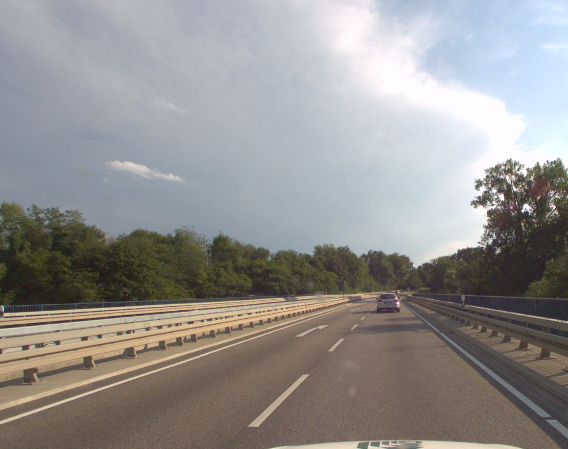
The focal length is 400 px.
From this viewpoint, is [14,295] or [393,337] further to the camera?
[14,295]

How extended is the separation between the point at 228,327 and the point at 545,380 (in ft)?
40.5

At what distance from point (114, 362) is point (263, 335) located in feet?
18.9

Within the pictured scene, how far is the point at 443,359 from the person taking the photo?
25.8ft

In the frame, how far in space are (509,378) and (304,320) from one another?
15.8 metres

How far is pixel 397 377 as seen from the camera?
252 inches

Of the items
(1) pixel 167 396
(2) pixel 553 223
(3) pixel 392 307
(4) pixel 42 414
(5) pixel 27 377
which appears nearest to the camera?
(4) pixel 42 414

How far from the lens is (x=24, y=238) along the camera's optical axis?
89.1 m

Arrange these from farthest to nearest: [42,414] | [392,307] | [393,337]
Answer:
[392,307], [393,337], [42,414]

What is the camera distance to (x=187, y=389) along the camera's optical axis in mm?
6677

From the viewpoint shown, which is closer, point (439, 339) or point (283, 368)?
point (283, 368)

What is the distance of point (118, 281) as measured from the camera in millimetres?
82374

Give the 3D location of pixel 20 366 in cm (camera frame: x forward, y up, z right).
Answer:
(735, -231, -405)

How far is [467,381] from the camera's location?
583 cm

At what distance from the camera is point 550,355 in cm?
680

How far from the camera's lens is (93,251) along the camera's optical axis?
8486cm

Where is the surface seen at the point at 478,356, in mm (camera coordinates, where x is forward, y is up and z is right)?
(7910, -2862, 4336)

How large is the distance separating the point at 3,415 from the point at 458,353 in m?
8.08

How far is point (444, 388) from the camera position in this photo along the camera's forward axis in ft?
18.0

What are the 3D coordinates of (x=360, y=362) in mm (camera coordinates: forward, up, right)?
(8155, -2884, 1640)

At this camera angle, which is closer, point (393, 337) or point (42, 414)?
point (42, 414)

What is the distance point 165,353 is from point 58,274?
87986 mm

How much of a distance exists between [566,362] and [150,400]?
6884 millimetres
